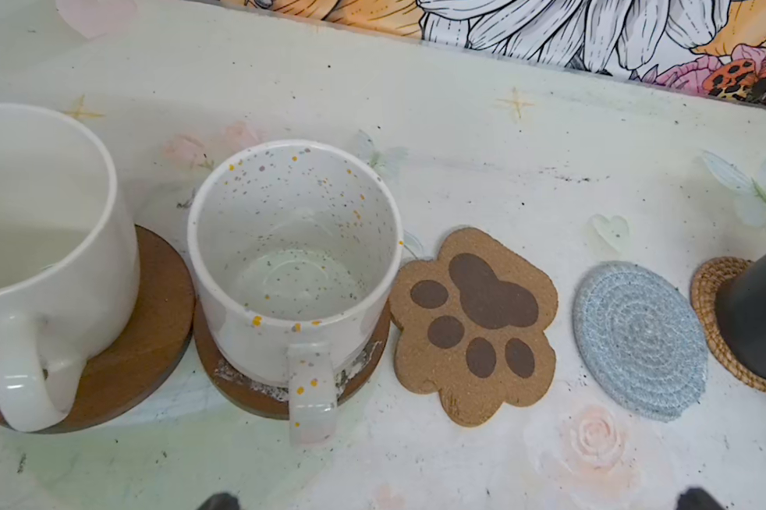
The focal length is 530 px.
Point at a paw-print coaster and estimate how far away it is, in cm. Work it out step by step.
Position in the image: (473, 325)
Opposite edges: (429, 394), (525, 259)
Size in pixels = √((525 - 429)² + (394 - 259)²) = 166 px
Actual size ≈ 11.4 cm
Depth = focal length × actual size / size in pixels = 530 × 11.4 / 166 = 36.4 cm
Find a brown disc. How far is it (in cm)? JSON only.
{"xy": [137, 342], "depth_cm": 27.3}
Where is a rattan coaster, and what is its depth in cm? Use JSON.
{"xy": [707, 289], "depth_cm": 41.8}
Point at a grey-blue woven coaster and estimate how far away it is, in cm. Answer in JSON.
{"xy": [638, 342], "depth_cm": 37.1}
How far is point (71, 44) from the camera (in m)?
0.370
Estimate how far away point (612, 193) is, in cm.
44.9
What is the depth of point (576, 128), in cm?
47.9
